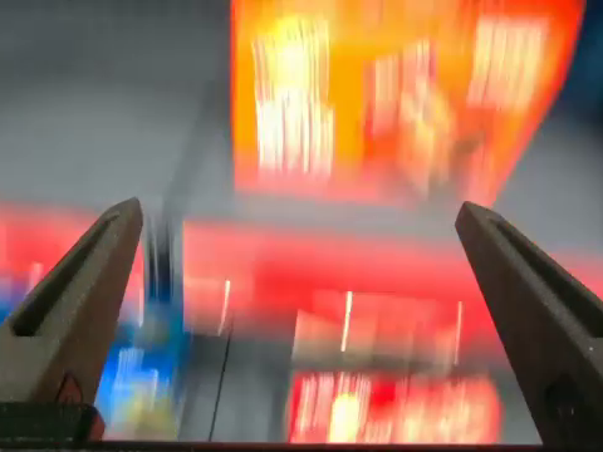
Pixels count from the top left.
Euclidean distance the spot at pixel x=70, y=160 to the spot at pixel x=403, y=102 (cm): 21
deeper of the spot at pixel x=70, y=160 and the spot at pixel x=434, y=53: spot at pixel x=70, y=160
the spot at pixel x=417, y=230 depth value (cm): 23
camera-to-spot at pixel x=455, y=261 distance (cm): 23
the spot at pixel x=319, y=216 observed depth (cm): 23
